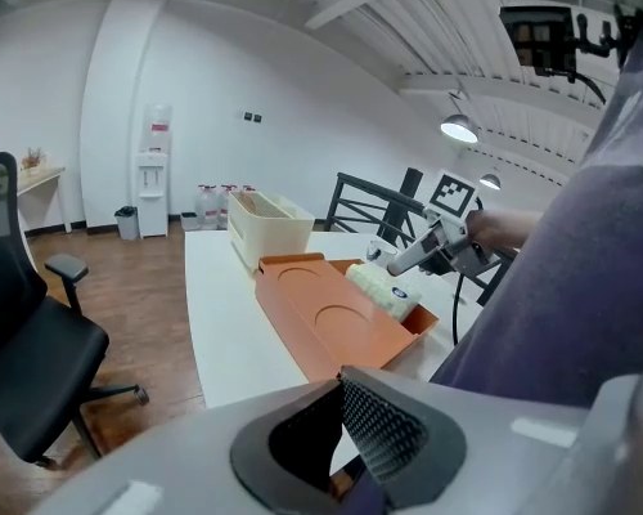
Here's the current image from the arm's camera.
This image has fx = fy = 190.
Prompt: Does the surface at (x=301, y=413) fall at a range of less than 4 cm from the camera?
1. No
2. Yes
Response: 1

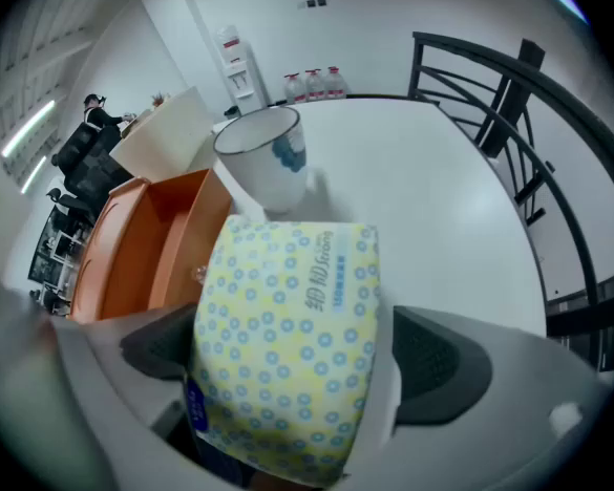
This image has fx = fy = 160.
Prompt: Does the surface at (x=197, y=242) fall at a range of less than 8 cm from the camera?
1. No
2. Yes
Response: 1

